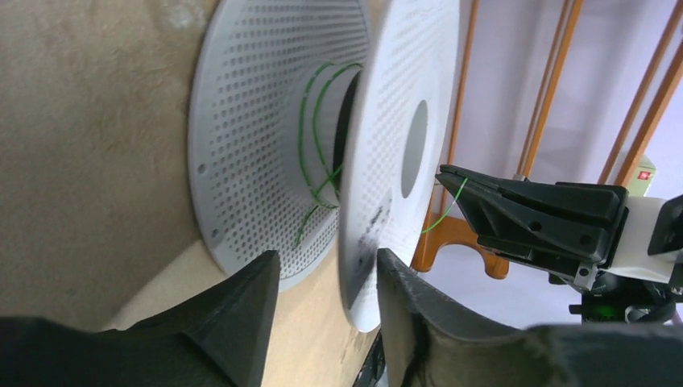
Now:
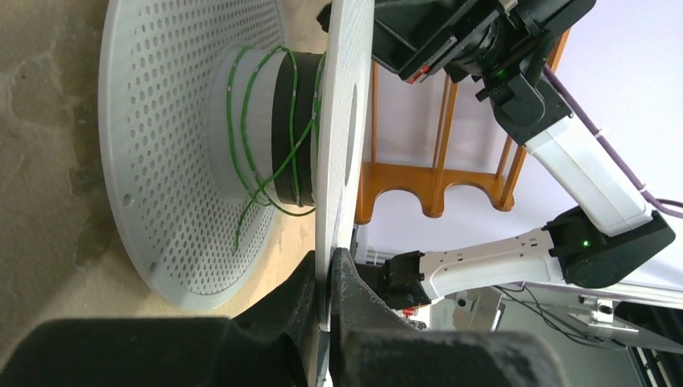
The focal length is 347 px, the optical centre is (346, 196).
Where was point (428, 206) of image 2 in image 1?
[492, 266]
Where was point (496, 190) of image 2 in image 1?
hidden
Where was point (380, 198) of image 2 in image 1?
[443, 250]
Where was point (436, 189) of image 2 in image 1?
hidden
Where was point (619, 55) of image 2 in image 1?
out of view
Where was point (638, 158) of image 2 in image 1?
out of view
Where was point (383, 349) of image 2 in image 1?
on the gripper
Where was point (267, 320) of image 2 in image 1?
on the gripper
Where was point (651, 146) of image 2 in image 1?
out of view
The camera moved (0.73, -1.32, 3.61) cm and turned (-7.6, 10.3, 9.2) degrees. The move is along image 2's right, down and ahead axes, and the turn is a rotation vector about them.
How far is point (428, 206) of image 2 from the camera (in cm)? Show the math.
Match in image 1: (492, 266)
Lens distortion: small
With the camera's turn undone = (492, 266) rotated by (7.6, -10.3, -9.2) degrees = (427, 199)
Disparity in y = 199 - 206 = -7 px, too small to triangulate
Estimated depth ≈ 68.0 cm
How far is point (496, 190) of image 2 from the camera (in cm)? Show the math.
Match in image 1: hidden, so can't triangulate
Estimated depth ≈ 71.5 cm
